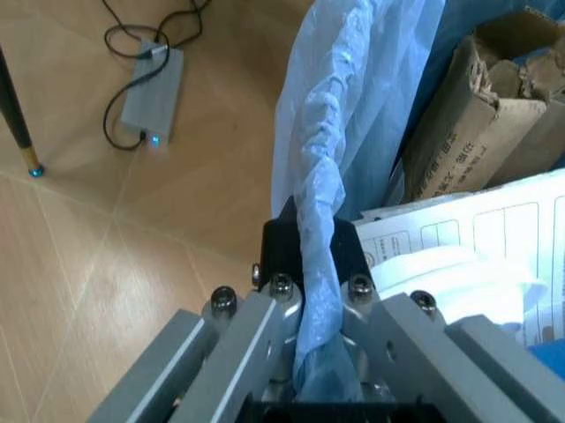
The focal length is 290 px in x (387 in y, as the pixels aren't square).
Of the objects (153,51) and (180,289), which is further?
(153,51)

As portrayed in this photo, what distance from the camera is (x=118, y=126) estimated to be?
843 mm

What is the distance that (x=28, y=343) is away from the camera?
0.647m

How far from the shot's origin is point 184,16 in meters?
1.031

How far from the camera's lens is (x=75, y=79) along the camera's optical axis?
2.772ft

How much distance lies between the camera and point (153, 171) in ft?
2.762

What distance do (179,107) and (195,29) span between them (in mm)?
266

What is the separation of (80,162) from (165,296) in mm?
370

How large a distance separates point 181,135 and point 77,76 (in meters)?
0.327

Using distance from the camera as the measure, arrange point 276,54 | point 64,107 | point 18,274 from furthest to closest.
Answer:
point 276,54 → point 64,107 → point 18,274

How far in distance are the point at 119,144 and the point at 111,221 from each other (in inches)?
7.13

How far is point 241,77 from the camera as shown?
1.032 m

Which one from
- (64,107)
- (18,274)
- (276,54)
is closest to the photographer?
(18,274)

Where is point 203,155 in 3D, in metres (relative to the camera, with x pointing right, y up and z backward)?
(-0.243, 0.145, -0.903)

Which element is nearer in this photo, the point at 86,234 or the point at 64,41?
the point at 86,234

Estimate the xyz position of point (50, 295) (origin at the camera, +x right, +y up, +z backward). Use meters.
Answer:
(-0.553, -0.142, -0.683)

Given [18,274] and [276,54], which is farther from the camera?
[276,54]

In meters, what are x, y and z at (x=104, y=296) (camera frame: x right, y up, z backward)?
(-0.444, -0.151, -0.717)

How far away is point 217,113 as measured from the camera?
0.962 meters

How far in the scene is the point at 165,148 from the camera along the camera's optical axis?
0.873 metres

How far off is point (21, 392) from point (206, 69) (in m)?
0.829

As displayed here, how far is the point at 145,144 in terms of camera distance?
855 mm

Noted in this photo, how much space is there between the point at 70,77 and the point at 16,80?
126mm
